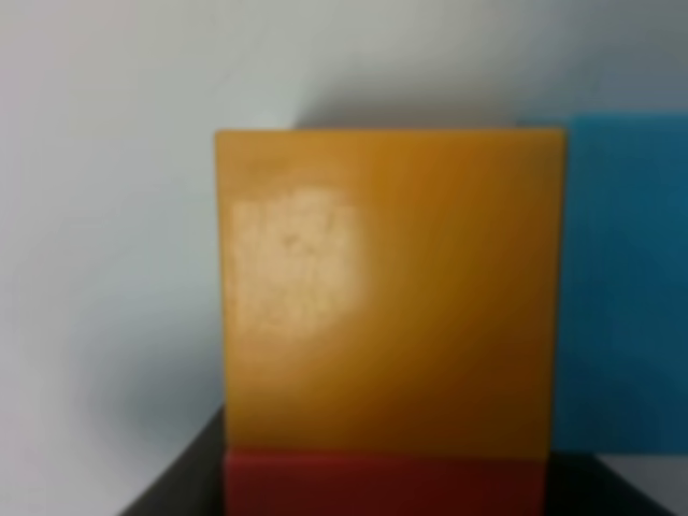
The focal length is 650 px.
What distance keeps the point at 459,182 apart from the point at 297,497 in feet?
0.146

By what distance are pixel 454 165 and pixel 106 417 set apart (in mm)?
84

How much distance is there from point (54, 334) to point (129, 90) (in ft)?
0.151

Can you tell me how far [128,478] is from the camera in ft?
0.408

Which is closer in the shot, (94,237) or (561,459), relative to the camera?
(561,459)

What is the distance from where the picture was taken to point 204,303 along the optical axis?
0.373 ft

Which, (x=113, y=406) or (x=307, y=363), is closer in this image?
(x=307, y=363)

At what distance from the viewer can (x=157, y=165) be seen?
4.30 inches

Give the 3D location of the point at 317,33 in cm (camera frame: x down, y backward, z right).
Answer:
(-3.5, -10.2, -0.4)

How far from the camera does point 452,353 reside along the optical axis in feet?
0.262

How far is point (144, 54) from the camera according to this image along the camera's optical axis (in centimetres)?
10.5

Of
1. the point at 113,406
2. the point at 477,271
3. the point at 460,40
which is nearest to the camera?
the point at 477,271

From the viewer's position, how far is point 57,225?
114 millimetres

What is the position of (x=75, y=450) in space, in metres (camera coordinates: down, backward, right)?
(0.036, -0.124, -0.051)

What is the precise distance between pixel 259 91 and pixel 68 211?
0.039 meters

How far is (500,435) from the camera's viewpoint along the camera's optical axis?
0.267ft

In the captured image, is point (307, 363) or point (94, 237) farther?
point (94, 237)

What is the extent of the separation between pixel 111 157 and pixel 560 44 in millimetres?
74

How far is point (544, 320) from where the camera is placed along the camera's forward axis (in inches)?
3.08

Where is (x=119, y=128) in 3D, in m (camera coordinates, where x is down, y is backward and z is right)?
(-0.021, -0.109, -0.037)

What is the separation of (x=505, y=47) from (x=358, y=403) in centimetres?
5.8

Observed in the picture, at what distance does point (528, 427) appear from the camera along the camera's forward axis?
0.081 meters

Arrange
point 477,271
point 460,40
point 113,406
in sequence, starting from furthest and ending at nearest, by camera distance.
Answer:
point 113,406 > point 460,40 > point 477,271
